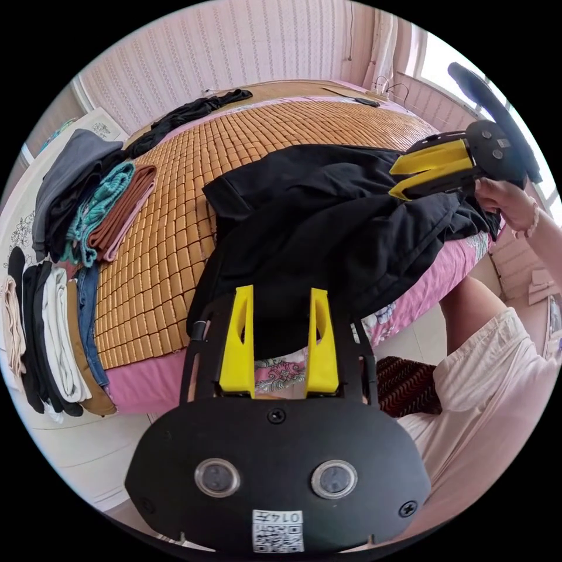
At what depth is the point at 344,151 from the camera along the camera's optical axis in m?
0.311

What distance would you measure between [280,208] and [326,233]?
0.243 ft

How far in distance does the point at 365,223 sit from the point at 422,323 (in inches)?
37.00

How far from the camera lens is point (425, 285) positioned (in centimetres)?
25.1

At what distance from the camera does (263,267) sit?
21.1cm

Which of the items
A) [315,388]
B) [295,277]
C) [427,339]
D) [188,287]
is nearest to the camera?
[315,388]

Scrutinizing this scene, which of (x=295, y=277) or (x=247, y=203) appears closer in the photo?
(x=295, y=277)

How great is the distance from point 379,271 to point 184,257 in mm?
332

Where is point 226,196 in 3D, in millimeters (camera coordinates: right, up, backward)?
(-104, 166, -267)

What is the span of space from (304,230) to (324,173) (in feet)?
0.420

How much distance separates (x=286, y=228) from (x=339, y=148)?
1.036 feet

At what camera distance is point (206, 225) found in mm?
291

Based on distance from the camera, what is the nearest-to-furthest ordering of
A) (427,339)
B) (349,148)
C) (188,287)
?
(188,287), (349,148), (427,339)

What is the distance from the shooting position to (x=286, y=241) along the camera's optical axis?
0.218 metres

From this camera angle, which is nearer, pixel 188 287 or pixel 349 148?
pixel 188 287

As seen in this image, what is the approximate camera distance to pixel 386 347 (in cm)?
74.0

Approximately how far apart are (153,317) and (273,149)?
1.656ft

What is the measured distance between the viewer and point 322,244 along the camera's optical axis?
216mm

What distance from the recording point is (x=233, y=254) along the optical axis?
8.47 inches

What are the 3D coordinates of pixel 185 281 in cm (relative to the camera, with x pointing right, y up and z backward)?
(-17.4, 0.8, -26.2)

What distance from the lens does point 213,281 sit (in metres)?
0.203

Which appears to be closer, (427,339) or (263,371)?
(263,371)

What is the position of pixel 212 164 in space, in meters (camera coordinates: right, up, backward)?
(-0.194, 0.335, -0.356)
